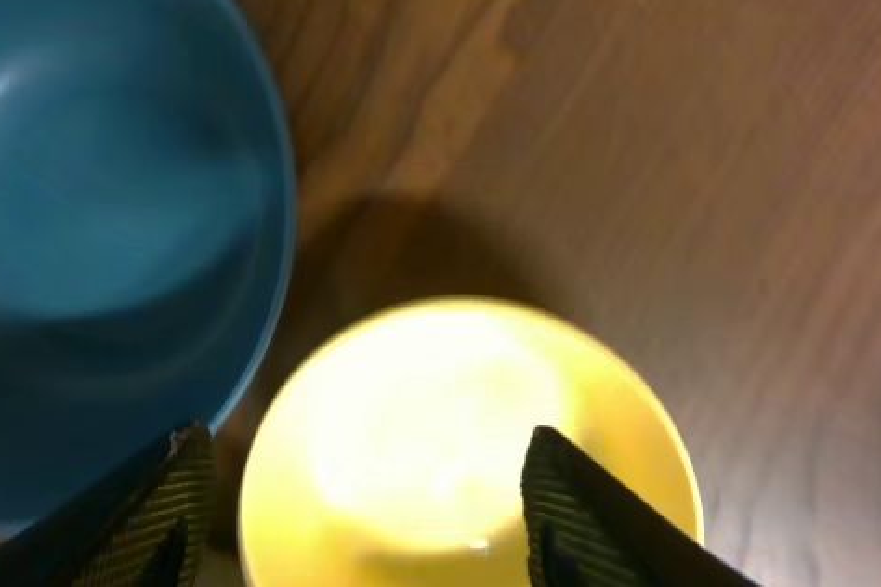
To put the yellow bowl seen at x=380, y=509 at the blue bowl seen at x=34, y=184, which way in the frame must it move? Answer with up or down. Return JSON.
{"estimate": "up"}
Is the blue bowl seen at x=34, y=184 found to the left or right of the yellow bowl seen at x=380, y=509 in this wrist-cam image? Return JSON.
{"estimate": "left"}
